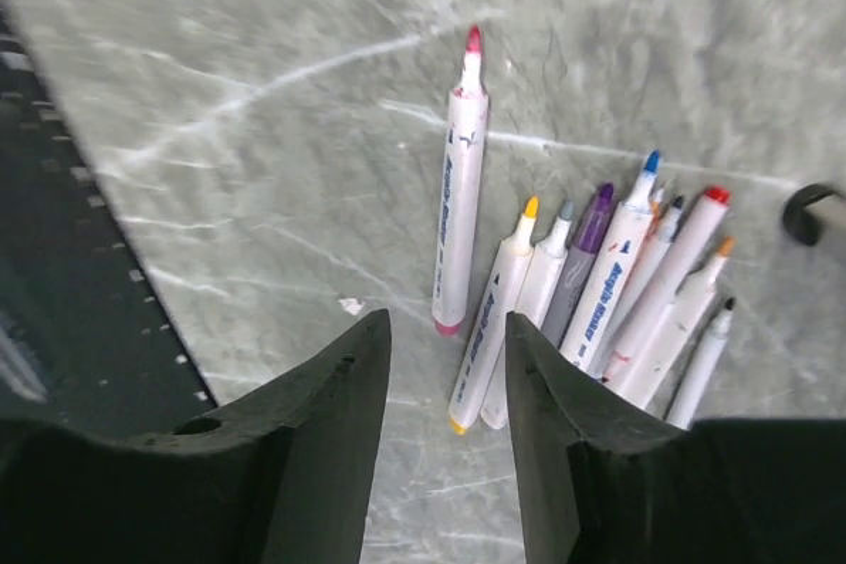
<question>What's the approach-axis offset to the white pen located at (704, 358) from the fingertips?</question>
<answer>36 mm along the approach axis.</answer>
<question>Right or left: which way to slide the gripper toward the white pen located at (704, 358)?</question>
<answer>That's right.</answer>
